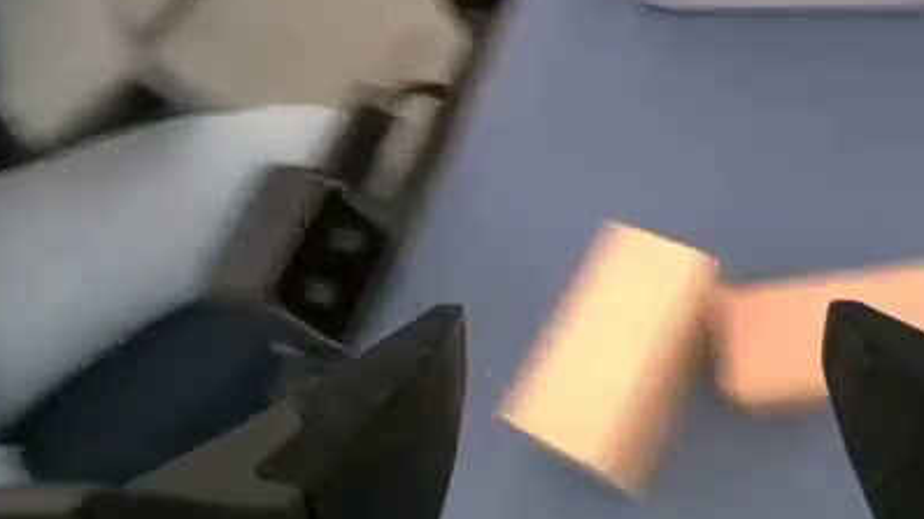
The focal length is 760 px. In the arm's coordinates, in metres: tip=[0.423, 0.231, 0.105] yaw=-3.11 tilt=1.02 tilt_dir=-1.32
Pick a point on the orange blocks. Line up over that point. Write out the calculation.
Orange blocks: pixel (613, 361)
Where the gripper would land: (745, 498)
Offset right in the picture ≈ -0.023 m
Offset up in the picture ≈ 0.027 m
Picture right, in the arm's axes = (cos(yaw), sin(yaw)) = (cos(-3.11), sin(-3.11)) = (-1.000, -0.032)
Picture up, in the arm's axes = (-sin(yaw), cos(yaw)) = (0.032, -1.000)
Move = offset right × picture right + offset up × picture up = -0.023 × (-1.000, -0.032) + 0.027 × (0.032, -1.000) = (0.024, -0.026) m
Target = tip + move = (0.423, 0.231) + (0.024, -0.026) = (0.447, 0.205) m
Length of the move = √(0.024² + (-0.026)²) = 0.035 m
Lined up before the move (within 0.02 m)? 0.035 ≥ 0.02, so no
